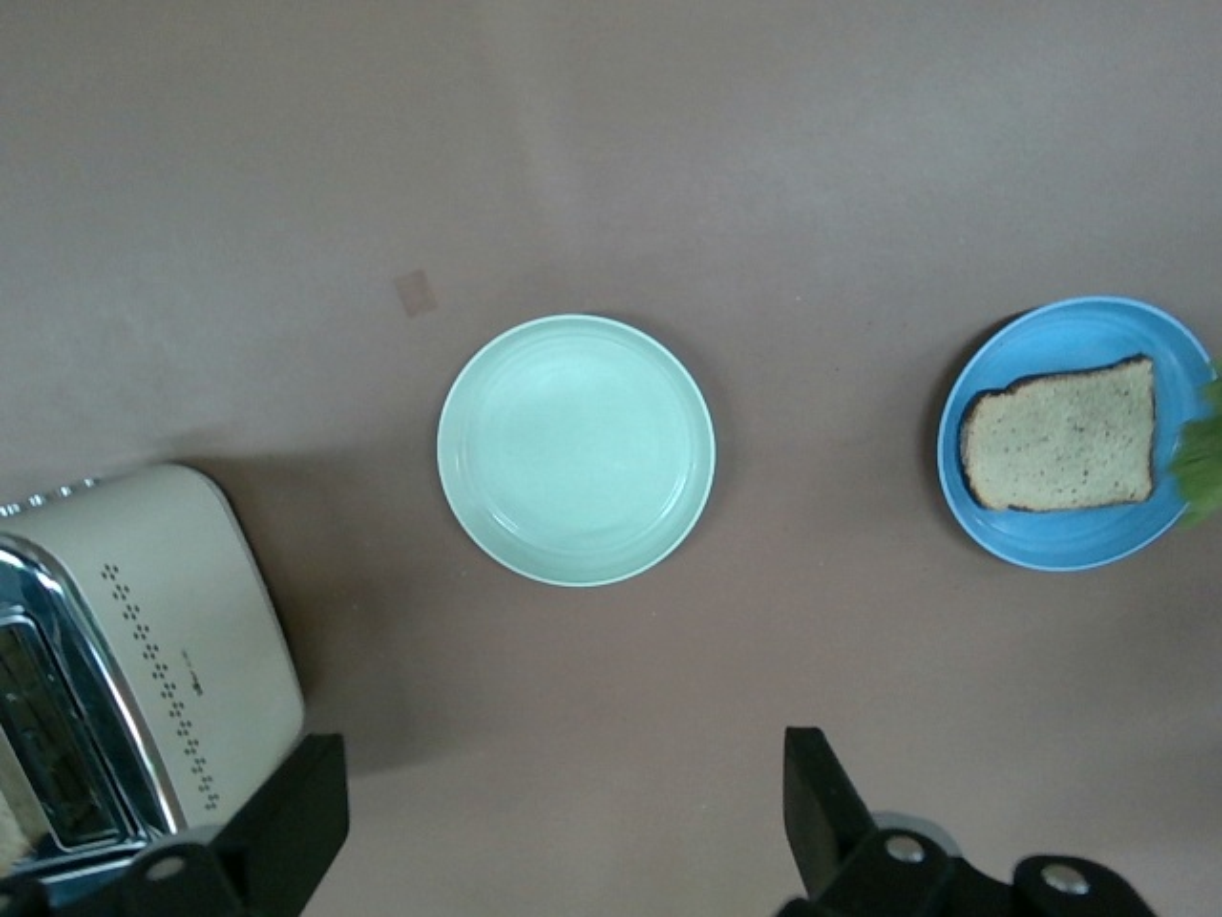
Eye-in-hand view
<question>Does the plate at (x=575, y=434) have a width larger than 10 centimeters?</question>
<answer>Yes</answer>
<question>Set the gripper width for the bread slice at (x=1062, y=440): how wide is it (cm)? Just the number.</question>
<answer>13.3</answer>
